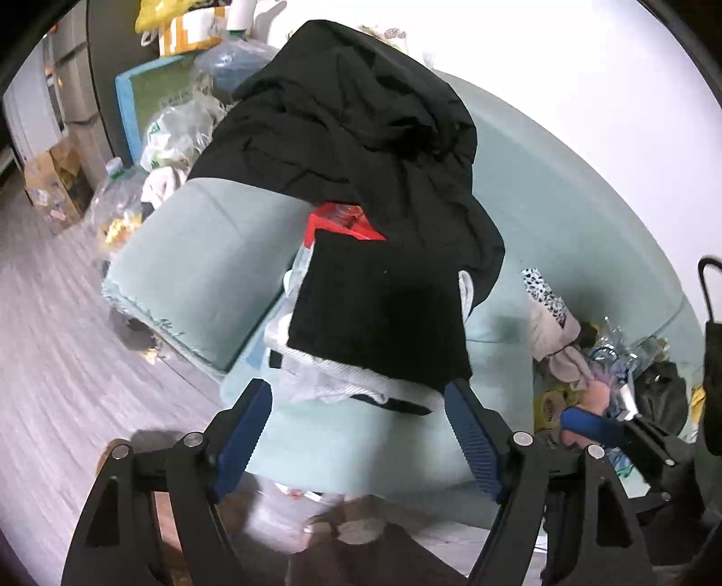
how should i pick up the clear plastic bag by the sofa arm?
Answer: grip it gently near the top and lift slowly so it doesn't tear or spill anything.
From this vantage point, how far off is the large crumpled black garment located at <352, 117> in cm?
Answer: Around 30.6 centimeters.
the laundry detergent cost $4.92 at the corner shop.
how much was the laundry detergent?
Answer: $4.92
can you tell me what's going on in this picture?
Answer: a gripper with two dark fingers is reaching toward a pale blue-green sofa with black and white fabric piled on it, with bags, a cardboard box and other clutter around.
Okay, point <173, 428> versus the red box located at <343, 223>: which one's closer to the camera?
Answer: The red box located at <343, 223>.
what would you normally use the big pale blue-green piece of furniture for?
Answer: it's normally used for sitting or lounging on.
